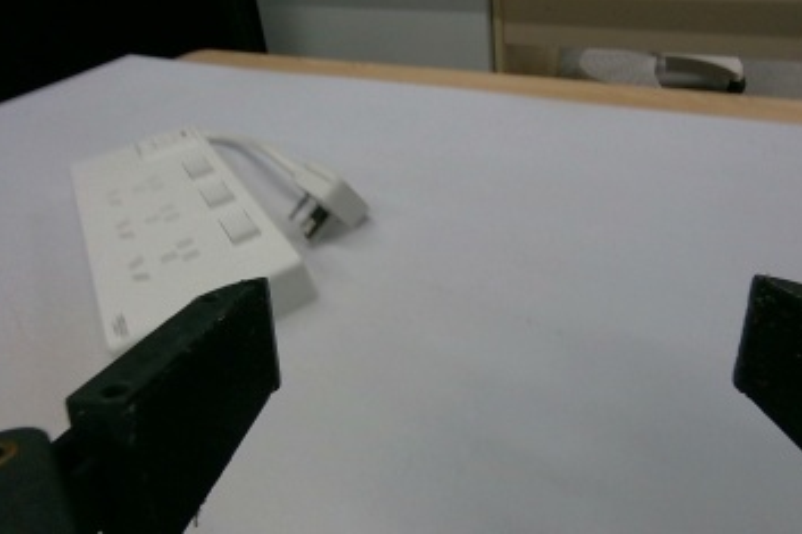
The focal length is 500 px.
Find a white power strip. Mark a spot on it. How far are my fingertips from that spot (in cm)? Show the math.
Where the fingertips would meet: pixel (499, 289), depth ~ 11.2 cm
White power strip: pixel (182, 235), depth ~ 25.2 cm
Forward = object depth - fingertip depth = 25.2 - 11.2 = 14.0 cm
Right of the fingertips ~ -15.1 cm
Down from the fingertips ~ -2.0 cm
Straight-line distance = sqrt(forward**2 + right**2 + down**2) = sqrt(14.0**2 + (-15.1)**2 + (-2.0)**2) = 20.7 cm
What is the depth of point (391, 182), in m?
0.325
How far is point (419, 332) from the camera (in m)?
0.220
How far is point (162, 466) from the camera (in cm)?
6.4
